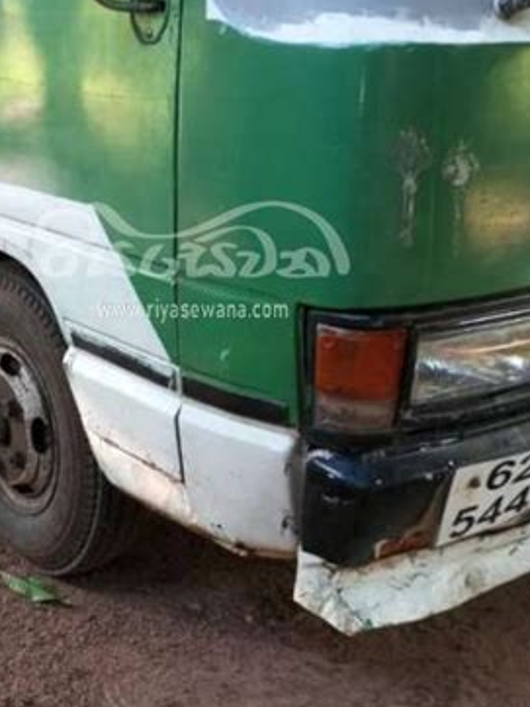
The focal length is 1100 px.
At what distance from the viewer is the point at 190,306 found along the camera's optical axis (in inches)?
93.0

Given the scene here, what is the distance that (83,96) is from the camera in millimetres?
2464

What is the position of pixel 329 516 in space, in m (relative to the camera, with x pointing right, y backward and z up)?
(0.12, -2.21, -0.32)

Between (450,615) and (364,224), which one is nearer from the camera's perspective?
(364,224)

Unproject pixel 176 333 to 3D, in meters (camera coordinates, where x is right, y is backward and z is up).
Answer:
(-0.19, -2.40, 0.04)

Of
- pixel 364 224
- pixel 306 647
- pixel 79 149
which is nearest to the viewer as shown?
pixel 364 224

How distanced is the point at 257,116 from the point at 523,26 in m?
0.53

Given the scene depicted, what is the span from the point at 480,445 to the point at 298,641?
98 centimetres

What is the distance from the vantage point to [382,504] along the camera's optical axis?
7.19 feet

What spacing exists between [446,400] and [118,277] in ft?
2.59

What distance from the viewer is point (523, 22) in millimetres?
2085

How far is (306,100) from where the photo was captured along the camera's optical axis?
6.62 feet

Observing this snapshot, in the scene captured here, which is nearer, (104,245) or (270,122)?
(270,122)

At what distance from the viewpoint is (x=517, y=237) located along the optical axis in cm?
222

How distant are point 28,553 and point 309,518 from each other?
1.26 metres

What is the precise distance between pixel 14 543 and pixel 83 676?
1.92ft

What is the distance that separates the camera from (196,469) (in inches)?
95.1

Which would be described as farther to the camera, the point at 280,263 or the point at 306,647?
the point at 306,647

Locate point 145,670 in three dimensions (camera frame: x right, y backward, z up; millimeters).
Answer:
(-303, -2845, -797)

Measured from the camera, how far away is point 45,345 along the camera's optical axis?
2907 millimetres

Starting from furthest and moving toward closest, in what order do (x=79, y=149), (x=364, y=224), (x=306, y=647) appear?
1. (x=306, y=647)
2. (x=79, y=149)
3. (x=364, y=224)

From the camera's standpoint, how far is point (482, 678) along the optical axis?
2.88 metres

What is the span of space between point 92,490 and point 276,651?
0.63 meters
